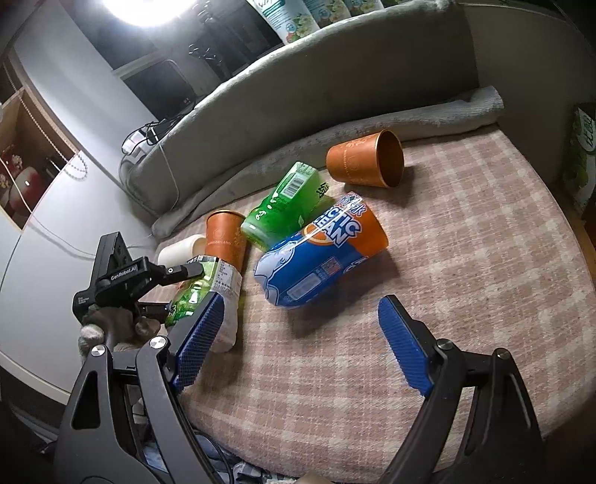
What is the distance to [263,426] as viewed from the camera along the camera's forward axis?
171mm

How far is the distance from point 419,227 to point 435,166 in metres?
0.098

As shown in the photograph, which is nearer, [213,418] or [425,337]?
[425,337]

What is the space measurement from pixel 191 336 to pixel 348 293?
168 mm

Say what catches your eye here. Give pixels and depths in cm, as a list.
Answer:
- green tea cup (287, 203): 27.3 cm
- cushion (465, 260): 17.1 cm

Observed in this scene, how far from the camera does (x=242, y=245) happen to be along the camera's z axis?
1.052ft

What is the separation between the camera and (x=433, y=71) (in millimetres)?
231

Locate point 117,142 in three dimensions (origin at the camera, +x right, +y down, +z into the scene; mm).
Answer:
(-585, -300, 522)

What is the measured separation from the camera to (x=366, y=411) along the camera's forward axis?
0.142 meters

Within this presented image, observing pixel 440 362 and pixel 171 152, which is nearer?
pixel 440 362

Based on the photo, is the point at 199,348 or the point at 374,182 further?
the point at 374,182

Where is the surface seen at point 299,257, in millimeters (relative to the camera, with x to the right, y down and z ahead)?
(0, 19, 202)

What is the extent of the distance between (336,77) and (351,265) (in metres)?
0.270

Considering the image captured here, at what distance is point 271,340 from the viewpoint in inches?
9.13

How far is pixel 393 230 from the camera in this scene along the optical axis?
23.5cm

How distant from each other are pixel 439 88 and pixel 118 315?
52.8 centimetres

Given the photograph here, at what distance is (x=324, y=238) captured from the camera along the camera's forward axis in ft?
0.656

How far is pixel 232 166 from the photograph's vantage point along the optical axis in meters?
0.449
